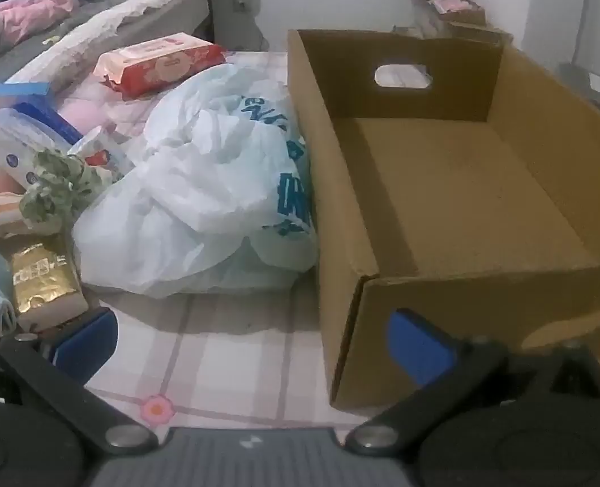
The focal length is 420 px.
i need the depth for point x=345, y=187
0.205m
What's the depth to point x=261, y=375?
0.253m
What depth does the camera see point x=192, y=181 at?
0.237m
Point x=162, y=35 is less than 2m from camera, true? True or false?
True
